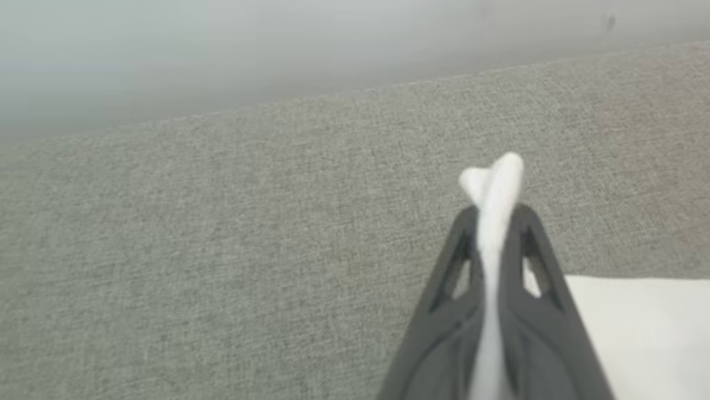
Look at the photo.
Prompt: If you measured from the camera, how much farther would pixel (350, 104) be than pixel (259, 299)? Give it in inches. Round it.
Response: 2

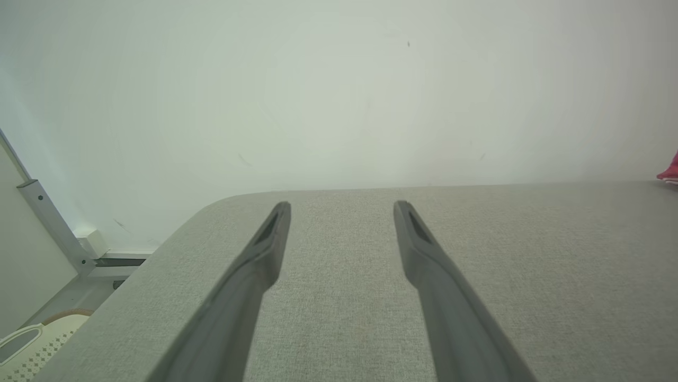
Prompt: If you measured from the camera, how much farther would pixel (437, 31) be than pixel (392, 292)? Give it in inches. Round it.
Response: 9

